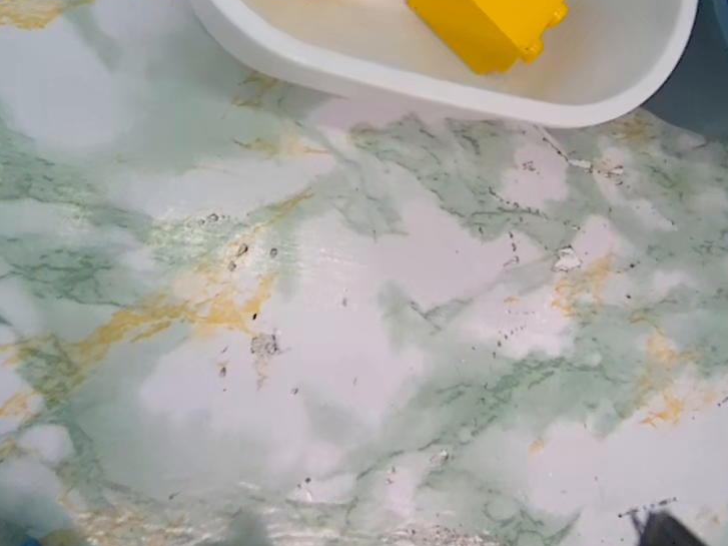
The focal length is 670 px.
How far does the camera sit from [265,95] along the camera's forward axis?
0.225 metres

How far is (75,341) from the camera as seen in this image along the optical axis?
20.8cm

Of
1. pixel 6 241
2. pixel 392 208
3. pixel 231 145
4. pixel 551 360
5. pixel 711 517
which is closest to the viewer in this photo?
pixel 6 241

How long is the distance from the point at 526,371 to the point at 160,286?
13.8cm

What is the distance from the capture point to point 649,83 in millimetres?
199

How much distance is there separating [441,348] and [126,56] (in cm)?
14.5

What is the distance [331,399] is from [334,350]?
0.015 m

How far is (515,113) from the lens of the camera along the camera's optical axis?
0.184 m

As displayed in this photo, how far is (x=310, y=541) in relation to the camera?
0.238 m

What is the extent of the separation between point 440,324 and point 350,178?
0.194 feet

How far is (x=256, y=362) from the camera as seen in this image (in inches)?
9.01

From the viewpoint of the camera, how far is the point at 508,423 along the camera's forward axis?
0.864 feet

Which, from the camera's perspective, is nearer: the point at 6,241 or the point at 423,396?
the point at 6,241

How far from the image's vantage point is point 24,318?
20.2 cm

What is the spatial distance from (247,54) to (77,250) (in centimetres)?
8.0

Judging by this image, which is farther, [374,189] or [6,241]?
[374,189]

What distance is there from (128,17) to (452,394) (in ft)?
0.547

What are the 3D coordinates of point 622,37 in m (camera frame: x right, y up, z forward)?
(0.084, 0.073, 0.220)

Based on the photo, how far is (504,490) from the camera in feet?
0.865

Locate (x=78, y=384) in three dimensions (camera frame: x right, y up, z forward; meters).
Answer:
(-0.089, -0.031, 0.209)

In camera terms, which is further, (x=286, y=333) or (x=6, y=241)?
(x=286, y=333)

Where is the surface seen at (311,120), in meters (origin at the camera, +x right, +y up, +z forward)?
(-0.018, 0.051, 0.232)

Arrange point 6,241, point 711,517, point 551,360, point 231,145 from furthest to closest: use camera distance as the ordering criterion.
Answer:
1. point 711,517
2. point 551,360
3. point 231,145
4. point 6,241
